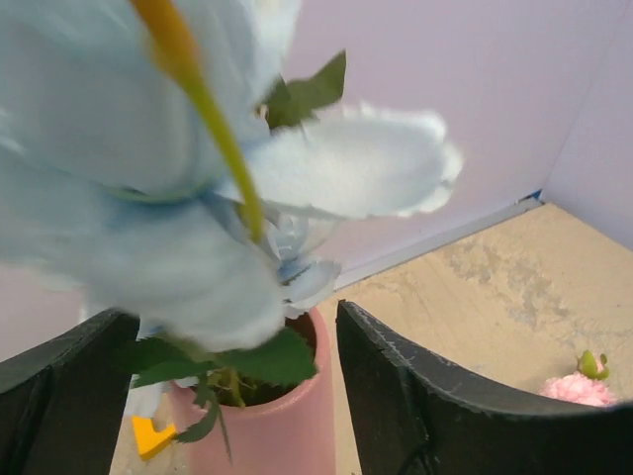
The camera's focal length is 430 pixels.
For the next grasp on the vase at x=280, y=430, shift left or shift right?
Easy: right.
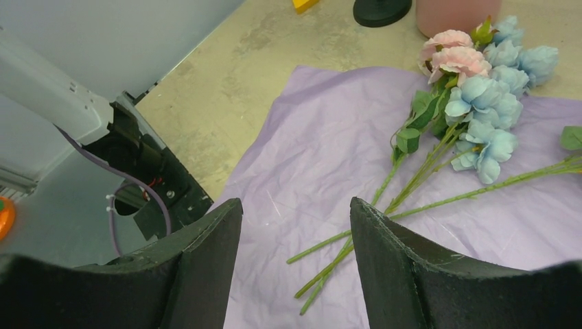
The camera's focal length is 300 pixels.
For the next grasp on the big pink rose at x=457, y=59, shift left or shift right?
Easy: right.
